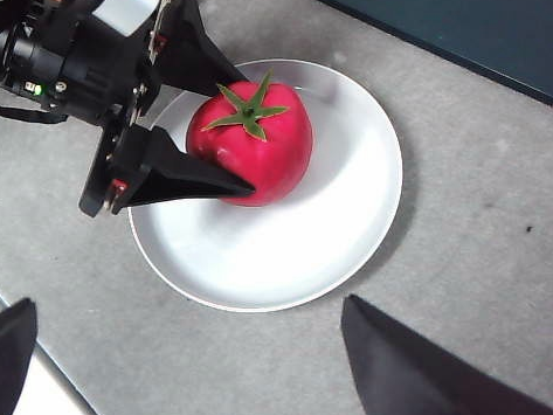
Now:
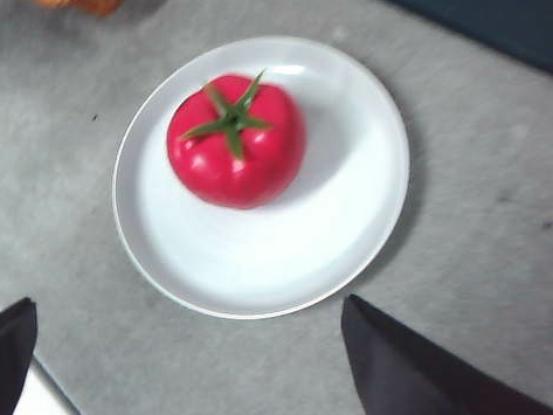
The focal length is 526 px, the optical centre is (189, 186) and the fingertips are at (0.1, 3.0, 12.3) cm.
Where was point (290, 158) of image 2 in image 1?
[298, 158]
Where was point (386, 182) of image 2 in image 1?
[383, 187]
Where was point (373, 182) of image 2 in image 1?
[370, 188]
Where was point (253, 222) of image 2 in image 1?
[260, 222]
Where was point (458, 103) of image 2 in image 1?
[447, 120]
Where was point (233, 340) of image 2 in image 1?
[239, 335]
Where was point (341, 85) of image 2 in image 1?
[341, 102]
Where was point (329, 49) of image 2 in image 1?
[329, 71]
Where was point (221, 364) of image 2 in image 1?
[228, 357]
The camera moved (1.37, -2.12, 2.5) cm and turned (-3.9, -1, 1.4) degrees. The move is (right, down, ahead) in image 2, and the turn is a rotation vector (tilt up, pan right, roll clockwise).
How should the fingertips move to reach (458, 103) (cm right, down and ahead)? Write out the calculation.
Match in image 1: (447, 120)
Lens distortion: small
Without the rotation = (447, 120) rotated by (3.9, 1, -1.4) degrees = (459, 76)
Parallax in y = 76 - 103 = -27 px
Pixels from centre = 76 - 186 = -110 px
Depth = (focal length × move down - pixels from centre × move ahead) / parallax = (526 × (-2.12) - (-110) × 2.5) / (-27) = (-1115.12 - (-275)) / (-27) = -840.12 / (-27) = 31.1 cm
Right of the camera = (x - centre x) × depth / focal length = (458 - 189) × 31.1 / 526 = 15.9 cm
Down from the camera = (y - centre y) × depth / focal length = (103 - 186) × 31.1 / 526 = -4.9 cm
Offset = (right, down, depth) - fingertips = (15.9, -4.9, 31.1) - (0.1, 3.0, 12.3) = (15.8, -7.9, 18.8) cm
Would the fingertips close on that exact spot? no
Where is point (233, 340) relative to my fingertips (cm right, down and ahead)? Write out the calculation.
Match in image 1: (239, 335)
Lens distortion: small
Without the rotation = (239, 335) rotated by (3.9, 1, -1.4) degrees = (251, 296)
Parallax in y = 296 - 340 = -44 px
Pixels from centre = 296 - 186 = 110 px
Depth = (focal length × move down - pixels from centre × move ahead) / parallax = (526 × (-2.12) - 110 × 2.5) / (-44) = (-1115.12 - 275) / (-44) = -1390.12 / (-44) = 31.6 cm
Right of the camera = (x - centre x) × depth / focal length = (233 - 189) × 31.6 / 526 = 2.6 cm
Down from the camera = (y - centre y) × depth / focal length = (340 - 186) × 31.6 / 526 = 9.3 cm
Offset = (right, down, depth) - fingertips = (2.6, 9.3, 31.6) - (0.1, 3.0, 12.3) = (2.5, 6.3, 19.3) cm
Would the fingertips close on that exact spot? no
